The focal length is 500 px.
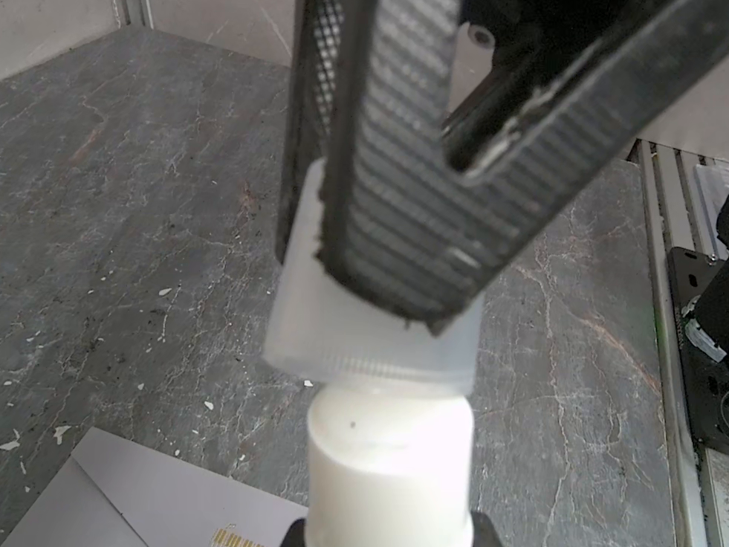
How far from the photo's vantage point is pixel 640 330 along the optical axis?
15.32 inches

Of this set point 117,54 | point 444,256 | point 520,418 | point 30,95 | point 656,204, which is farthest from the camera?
point 117,54

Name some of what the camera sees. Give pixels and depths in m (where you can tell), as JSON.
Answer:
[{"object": "white glue stick", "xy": [389, 464], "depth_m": 0.062}, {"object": "translucent cap", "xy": [374, 348]}]

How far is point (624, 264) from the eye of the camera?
44.4 centimetres

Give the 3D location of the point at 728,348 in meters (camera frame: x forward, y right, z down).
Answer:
(0.350, 0.267, 0.051)

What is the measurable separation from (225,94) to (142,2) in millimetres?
270

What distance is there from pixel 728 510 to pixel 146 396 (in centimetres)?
36.3

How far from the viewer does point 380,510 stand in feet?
0.20

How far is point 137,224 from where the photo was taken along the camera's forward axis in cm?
42.7

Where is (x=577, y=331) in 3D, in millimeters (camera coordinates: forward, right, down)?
(382, 168, 42)

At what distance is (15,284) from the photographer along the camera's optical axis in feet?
1.22

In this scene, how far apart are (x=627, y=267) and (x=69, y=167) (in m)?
0.52

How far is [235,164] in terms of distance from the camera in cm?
49.9

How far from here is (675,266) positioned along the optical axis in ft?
1.42

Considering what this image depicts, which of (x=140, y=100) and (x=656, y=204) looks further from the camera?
(x=140, y=100)

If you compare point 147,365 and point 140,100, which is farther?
point 140,100

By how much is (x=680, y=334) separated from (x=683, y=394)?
52 millimetres

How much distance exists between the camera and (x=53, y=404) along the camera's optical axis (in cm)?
30.9
